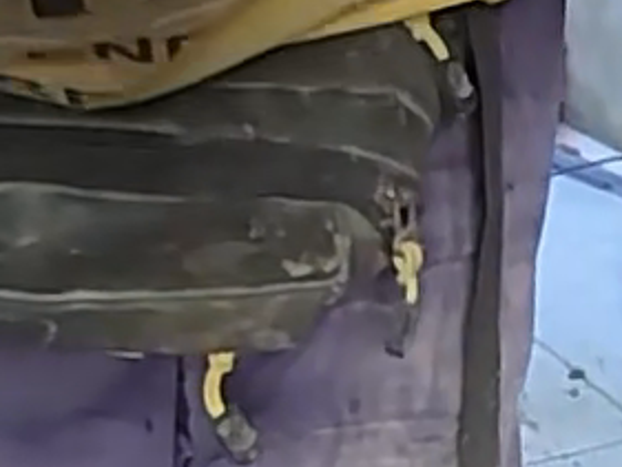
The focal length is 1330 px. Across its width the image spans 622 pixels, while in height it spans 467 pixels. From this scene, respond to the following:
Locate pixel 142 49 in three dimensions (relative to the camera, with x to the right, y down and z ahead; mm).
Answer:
(-39, -43, 315)

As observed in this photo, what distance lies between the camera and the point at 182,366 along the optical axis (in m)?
0.487

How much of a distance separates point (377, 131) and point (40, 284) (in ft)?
0.355

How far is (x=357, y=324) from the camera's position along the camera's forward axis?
1.589 ft

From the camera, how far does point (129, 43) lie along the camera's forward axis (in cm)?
31.1

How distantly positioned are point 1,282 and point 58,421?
9.0cm

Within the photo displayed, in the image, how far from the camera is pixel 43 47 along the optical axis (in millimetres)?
304

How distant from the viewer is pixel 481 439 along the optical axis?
0.489 meters

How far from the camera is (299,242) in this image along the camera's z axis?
0.391 meters

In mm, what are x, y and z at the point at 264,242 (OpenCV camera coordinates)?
(-13, 3, 386)

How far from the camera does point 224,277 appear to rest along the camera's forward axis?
15.40 inches

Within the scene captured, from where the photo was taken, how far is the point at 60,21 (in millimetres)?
282

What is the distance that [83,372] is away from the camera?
464 millimetres

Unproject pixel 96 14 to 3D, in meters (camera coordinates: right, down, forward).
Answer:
(-0.044, -0.046, 0.281)
